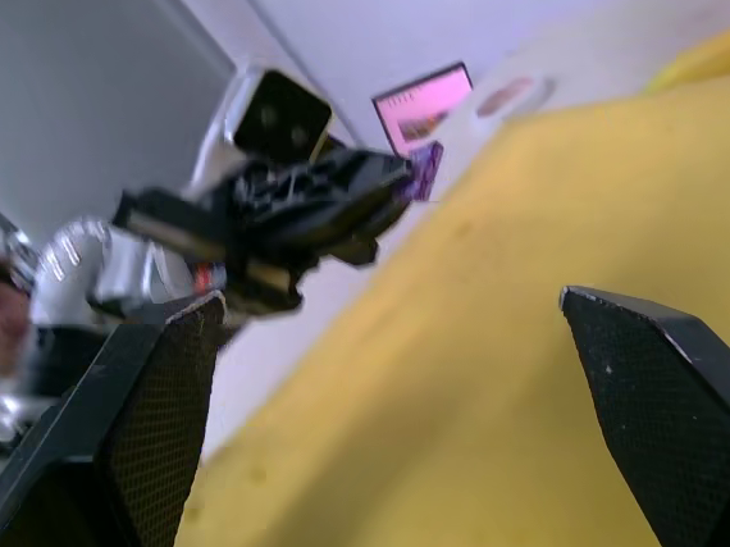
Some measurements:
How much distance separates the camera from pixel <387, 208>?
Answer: Maybe 155 millimetres.
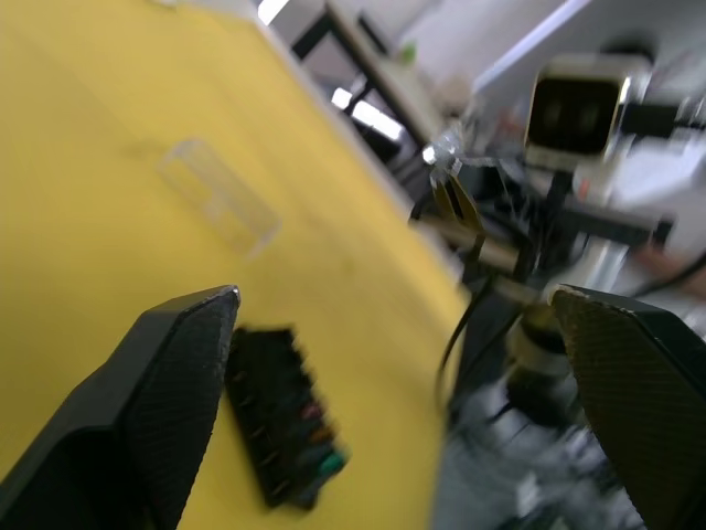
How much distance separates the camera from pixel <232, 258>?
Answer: Maybe 279 millimetres.
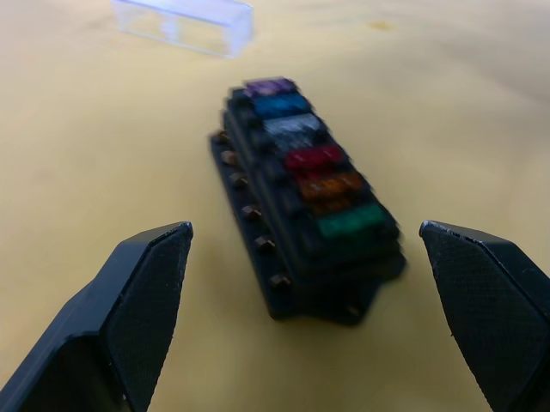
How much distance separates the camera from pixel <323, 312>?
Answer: Maybe 113 millimetres.
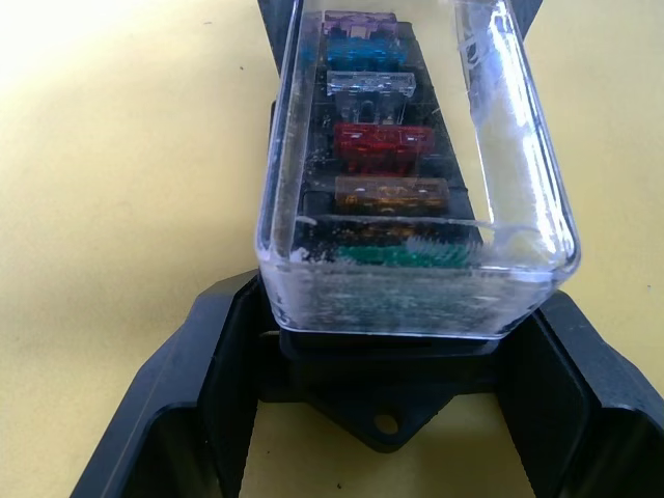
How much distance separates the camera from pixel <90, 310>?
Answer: Maybe 106 millimetres.
